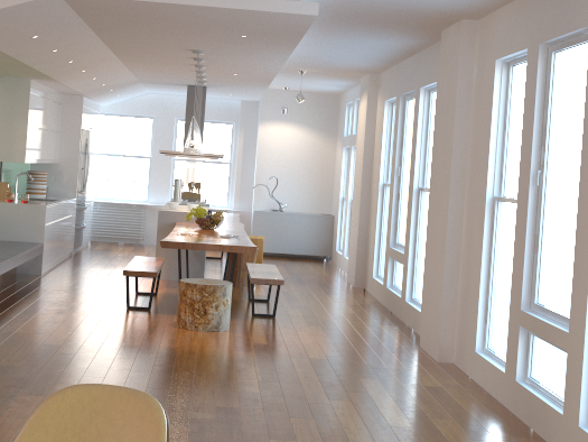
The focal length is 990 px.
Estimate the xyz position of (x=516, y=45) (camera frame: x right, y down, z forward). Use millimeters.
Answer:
(1512, -1189, 6678)

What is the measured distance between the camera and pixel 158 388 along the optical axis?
6.32 meters

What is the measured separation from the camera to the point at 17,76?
1132 centimetres

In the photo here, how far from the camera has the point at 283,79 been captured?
14.1m

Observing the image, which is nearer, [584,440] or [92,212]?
[584,440]

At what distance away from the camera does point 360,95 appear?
13.1 m

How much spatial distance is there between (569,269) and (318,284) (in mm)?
7109

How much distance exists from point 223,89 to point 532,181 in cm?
870

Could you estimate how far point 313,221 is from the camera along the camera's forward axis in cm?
1603

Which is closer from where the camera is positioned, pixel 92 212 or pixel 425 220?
pixel 425 220

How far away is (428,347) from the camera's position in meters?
8.25

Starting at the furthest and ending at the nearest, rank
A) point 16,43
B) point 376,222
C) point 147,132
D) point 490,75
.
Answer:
1. point 147,132
2. point 376,222
3. point 16,43
4. point 490,75

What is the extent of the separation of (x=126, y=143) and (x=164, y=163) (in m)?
0.75

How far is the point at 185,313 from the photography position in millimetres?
8585

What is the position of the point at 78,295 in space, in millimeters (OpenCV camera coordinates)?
(-2190, 755, 10178)

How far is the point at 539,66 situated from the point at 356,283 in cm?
667

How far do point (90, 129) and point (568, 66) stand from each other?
1030 cm

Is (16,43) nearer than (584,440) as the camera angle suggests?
No

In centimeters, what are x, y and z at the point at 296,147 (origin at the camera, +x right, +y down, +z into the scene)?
(4, -121, 1636)

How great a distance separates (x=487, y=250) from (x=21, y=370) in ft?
11.0

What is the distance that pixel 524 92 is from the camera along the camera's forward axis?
254 inches

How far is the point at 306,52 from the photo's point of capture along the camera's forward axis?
10.7 metres

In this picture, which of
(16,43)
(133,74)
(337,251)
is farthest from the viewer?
(337,251)
